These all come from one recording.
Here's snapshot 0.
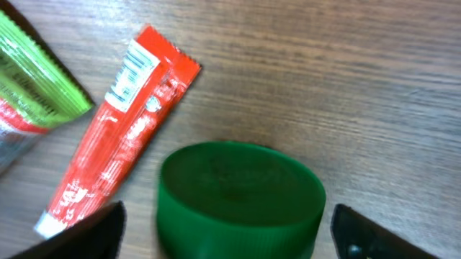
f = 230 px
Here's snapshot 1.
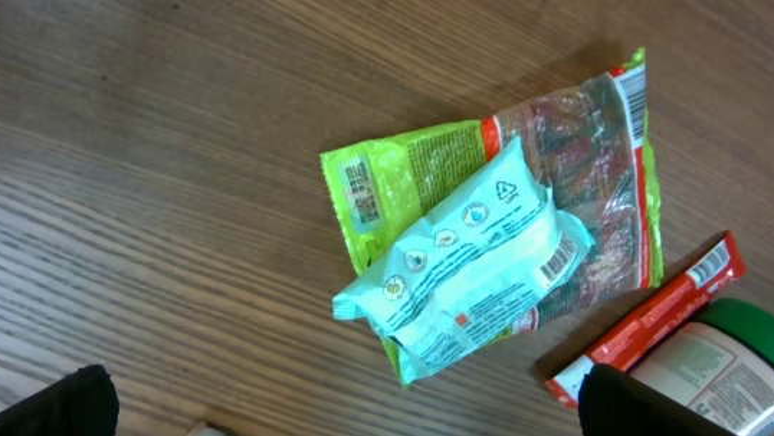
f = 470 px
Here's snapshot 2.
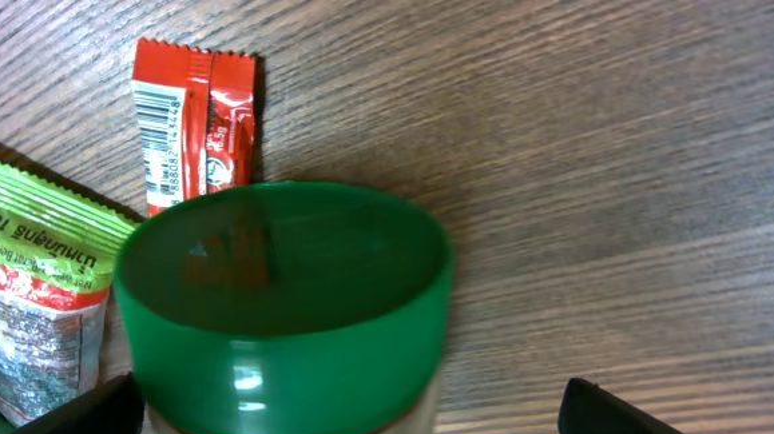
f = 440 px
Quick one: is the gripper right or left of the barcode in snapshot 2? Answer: Right
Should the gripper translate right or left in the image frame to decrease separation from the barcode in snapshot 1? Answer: Right
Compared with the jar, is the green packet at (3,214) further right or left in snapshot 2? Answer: Left
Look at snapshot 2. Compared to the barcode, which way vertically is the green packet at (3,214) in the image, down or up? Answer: Down
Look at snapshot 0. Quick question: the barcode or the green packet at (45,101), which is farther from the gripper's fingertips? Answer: The green packet
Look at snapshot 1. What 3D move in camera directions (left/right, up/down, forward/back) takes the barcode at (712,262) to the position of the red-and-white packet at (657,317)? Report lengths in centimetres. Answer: 3.6 cm left / 3.4 cm down / 0.2 cm back
